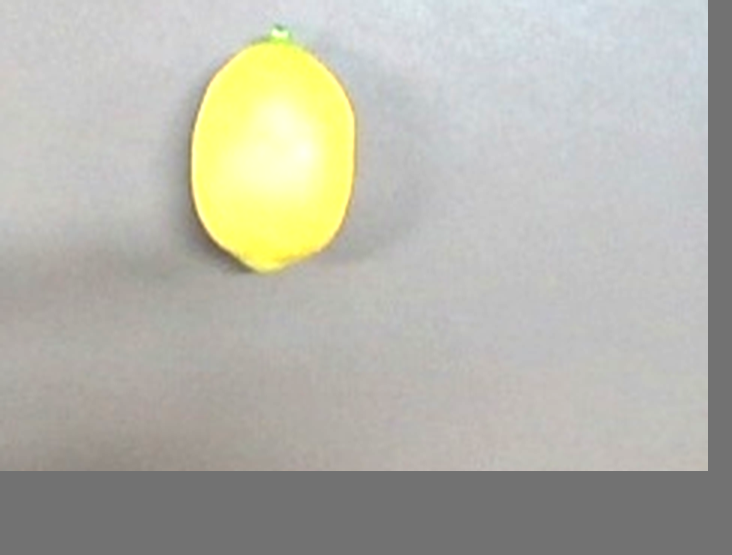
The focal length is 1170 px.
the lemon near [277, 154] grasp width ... 6.2 cm
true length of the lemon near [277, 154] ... 9.1 cm
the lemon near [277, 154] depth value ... 42.7 cm
